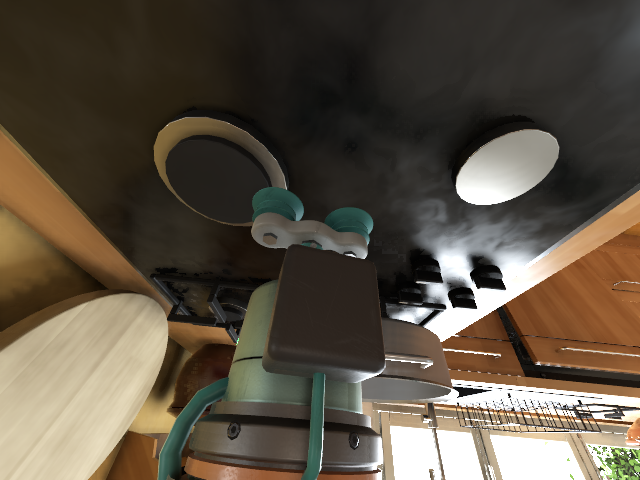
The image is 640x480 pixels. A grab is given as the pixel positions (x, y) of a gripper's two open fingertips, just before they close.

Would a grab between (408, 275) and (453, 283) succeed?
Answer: No

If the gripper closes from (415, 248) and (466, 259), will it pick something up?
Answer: No

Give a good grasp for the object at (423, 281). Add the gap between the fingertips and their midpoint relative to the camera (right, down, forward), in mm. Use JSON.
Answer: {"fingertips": [[401, 262], [448, 272]], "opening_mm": 63, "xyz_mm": [127, 33, 281]}

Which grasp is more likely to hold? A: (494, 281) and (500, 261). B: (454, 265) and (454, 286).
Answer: A

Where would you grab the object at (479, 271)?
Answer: [[461, 273], [512, 274]]

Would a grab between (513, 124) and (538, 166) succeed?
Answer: No

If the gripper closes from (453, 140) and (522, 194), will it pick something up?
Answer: Yes

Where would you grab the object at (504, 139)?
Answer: [[444, 197], [570, 120]]

